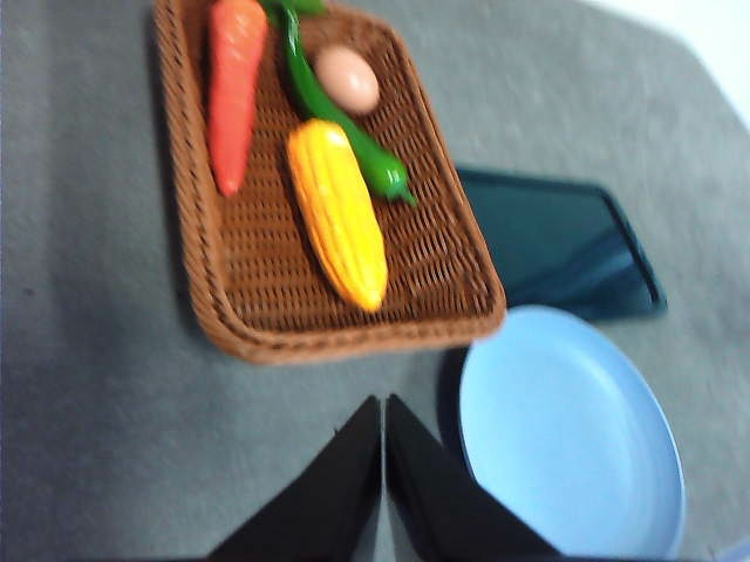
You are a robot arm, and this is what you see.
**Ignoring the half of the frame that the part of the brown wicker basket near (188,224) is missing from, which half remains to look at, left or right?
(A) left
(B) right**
A

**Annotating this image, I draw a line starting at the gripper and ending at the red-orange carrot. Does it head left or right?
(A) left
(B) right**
A

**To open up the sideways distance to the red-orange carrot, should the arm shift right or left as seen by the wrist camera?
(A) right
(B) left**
A

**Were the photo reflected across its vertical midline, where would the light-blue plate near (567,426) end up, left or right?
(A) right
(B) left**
B

